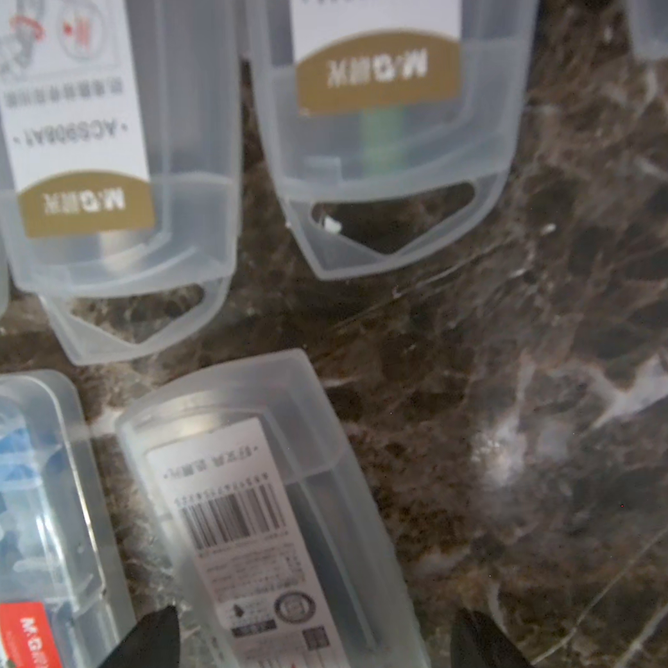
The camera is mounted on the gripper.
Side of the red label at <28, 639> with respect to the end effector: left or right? Left.
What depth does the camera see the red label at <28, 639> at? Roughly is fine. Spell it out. Ten centimetres.
